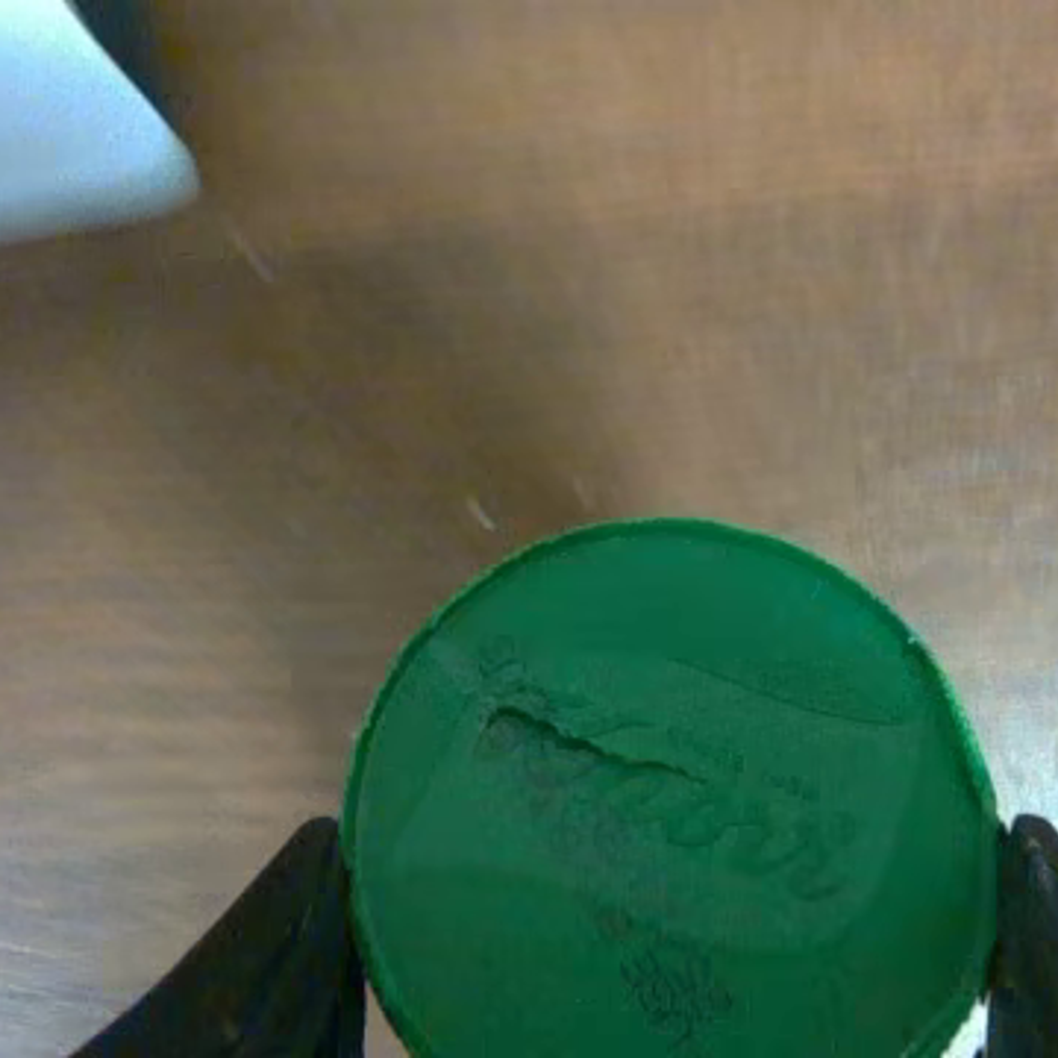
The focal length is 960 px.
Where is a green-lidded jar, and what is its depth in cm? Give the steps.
Pixel: (671, 827)
Opposite edges: (348, 789), (991, 789)
Size in pixels = 991 - 348 = 643 px
Physical size: about 6.1 cm
Depth = focal length * physical size / size in pixels = 960 * 6.1 / 643 = 9.1 cm
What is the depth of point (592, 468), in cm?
17.4
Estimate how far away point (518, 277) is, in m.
0.170
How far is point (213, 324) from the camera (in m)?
0.167
